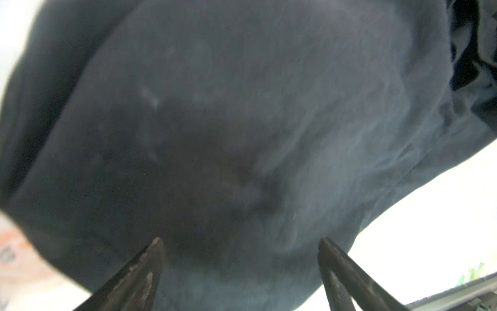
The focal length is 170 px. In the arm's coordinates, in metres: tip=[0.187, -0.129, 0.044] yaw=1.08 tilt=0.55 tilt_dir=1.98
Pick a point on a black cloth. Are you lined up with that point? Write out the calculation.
Black cloth: at (235, 127)
Going straight down, the gripper lands at: (224, 224)
Offset right in the image ~ 0.005 m
Offset up in the image ~ 0.064 m
Image right, in the arm's axes = (cos(yaw), sin(yaw)) = (cos(1.08), sin(1.08)) = (0.471, 0.882)
Image up, in the arm's axes = (-sin(yaw), cos(yaw)) = (-0.882, 0.471)
Move = offset right * image right + offset up * image up = 0.005 * (0.471, 0.882) + 0.064 * (-0.882, 0.471) = (-0.054, 0.035) m
New position = tip + move = (0.187, -0.129) + (-0.054, 0.035) = (0.133, -0.094) m
Length of the move = sqrt((-0.054)**2 + 0.035**2) = 0.064 m
Lined up (within 0.02 m)? 0.064 >= 0.02, so no
